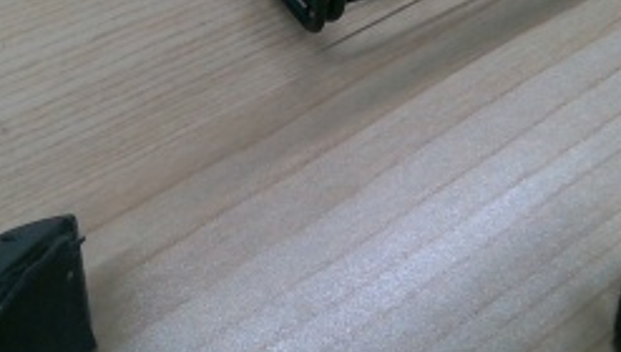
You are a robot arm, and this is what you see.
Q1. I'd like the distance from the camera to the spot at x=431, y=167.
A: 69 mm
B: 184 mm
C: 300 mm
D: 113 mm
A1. D

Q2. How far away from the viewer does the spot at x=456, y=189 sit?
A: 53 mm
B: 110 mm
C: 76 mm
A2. B

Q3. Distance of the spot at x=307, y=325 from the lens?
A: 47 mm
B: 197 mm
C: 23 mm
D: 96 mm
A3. D

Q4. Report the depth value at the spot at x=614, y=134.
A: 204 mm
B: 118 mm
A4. B

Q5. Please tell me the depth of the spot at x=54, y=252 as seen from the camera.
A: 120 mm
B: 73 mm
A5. B

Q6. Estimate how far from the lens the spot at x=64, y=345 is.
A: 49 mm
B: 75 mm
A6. B

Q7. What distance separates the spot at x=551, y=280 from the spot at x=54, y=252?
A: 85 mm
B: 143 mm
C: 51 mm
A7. A

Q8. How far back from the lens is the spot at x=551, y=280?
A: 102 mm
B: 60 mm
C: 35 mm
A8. A

